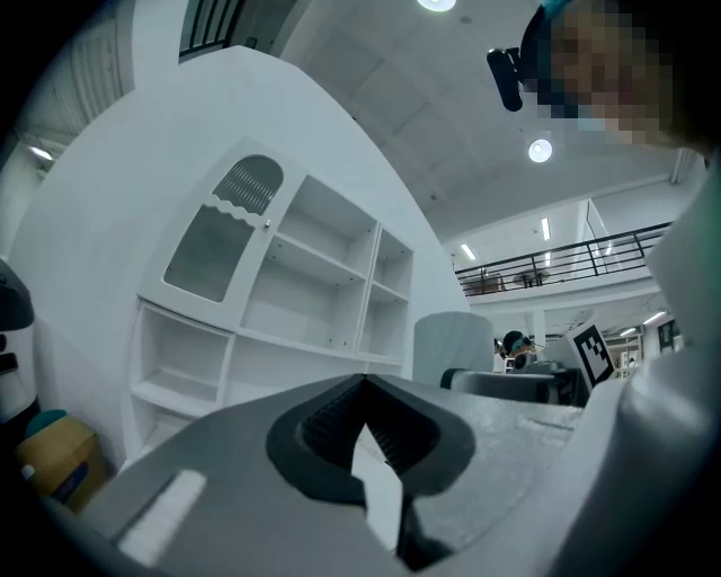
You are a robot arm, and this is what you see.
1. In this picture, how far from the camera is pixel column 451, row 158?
308.6 centimetres or so.
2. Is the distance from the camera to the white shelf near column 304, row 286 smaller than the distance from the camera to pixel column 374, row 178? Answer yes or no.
yes
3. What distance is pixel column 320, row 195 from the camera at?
Close to 68.8 centimetres.
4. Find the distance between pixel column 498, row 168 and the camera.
289.0 centimetres.
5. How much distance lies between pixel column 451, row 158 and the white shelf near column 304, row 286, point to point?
It's about 444.9 centimetres.
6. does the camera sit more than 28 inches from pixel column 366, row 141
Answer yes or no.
yes
